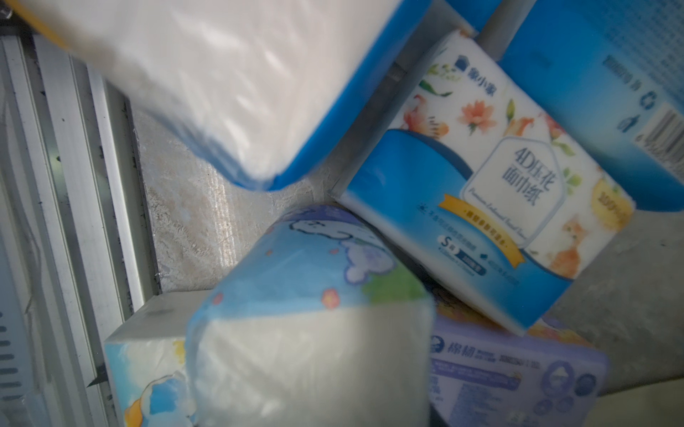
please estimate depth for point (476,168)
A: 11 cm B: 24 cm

A

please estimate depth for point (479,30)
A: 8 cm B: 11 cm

B

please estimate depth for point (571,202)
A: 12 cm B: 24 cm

A

